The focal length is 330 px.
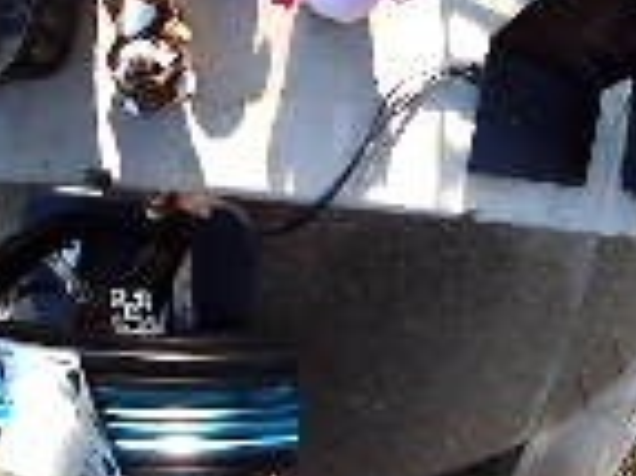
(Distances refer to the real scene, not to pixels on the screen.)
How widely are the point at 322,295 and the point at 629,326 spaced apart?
218.4 centimetres

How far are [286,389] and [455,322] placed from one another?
1075 mm

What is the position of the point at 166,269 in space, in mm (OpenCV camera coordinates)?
(-205, 41, 457)

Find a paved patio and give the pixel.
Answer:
(451,313)

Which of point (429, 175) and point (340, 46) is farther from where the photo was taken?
point (429, 175)

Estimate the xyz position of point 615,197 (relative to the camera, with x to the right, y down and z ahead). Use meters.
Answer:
(0.784, -0.106, 0.659)

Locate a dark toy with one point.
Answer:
(148,42)

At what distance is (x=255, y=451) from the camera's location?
14.59 inches

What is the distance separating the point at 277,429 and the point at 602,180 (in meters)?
0.873

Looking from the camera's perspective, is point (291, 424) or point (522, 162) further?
point (522, 162)

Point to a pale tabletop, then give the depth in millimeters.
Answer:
[362, 68], 465 millimeters

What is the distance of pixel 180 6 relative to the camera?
0.397m

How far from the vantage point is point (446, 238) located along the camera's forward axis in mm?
1142

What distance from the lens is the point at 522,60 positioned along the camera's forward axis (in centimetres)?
48.6

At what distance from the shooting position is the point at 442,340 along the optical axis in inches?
49.58

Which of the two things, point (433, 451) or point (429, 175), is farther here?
point (433, 451)

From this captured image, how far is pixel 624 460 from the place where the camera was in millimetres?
2401

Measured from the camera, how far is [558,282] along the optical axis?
132.2cm

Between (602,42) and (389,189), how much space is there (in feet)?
1.573

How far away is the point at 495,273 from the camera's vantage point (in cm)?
122.7
